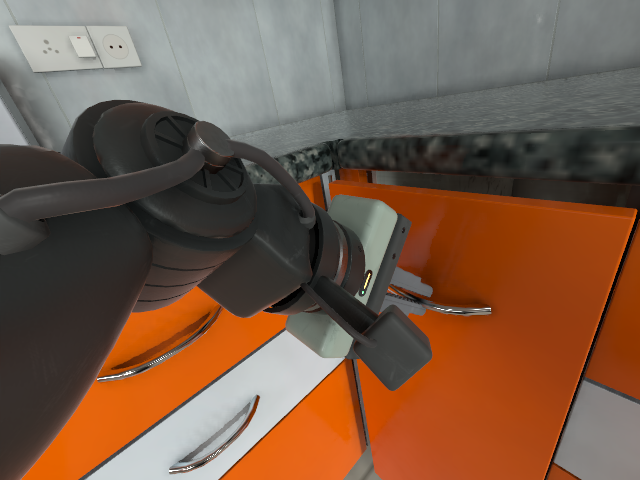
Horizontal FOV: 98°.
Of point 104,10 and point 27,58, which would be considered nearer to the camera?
point 27,58

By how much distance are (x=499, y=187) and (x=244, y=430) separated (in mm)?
831

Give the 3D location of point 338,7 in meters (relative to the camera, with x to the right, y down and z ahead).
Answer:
(0.069, -0.864, 1.039)

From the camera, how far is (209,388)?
0.363m

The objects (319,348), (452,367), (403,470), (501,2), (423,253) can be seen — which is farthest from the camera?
(501,2)

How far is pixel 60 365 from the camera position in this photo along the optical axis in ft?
0.174

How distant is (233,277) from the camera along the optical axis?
0.432 feet

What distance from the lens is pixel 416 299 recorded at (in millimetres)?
292

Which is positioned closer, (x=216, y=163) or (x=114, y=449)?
(x=216, y=163)

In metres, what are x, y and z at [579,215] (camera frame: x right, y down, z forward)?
(0.174, -0.016, 0.188)

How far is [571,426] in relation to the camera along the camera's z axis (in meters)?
0.321

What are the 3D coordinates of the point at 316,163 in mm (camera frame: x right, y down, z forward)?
(-5, -102, 372)

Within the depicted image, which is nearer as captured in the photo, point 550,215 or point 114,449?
point 550,215

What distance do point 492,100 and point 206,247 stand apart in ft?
1.944

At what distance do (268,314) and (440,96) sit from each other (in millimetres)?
894

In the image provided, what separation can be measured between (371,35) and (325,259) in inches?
44.80

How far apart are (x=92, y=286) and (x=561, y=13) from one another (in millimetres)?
1000

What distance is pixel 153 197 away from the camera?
0.267 ft

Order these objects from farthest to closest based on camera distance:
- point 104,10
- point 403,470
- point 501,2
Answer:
point 501,2
point 104,10
point 403,470

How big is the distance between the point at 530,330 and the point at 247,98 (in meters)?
0.954

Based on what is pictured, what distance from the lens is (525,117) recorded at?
287 mm

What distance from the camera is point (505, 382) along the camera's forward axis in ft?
0.943

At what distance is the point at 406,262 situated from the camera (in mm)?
318
